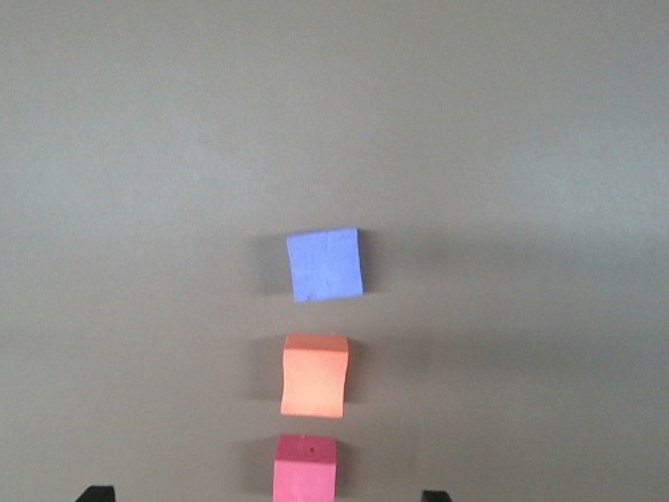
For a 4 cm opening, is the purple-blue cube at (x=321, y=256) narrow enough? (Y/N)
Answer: N
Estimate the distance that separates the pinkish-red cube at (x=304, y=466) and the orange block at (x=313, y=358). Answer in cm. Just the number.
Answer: 10.8
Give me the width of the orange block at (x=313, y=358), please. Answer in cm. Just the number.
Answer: 5.5
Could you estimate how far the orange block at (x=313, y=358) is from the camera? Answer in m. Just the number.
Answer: 0.473
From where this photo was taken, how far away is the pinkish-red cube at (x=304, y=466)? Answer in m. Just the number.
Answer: 0.497
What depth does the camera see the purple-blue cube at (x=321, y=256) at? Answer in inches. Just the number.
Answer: 17.9
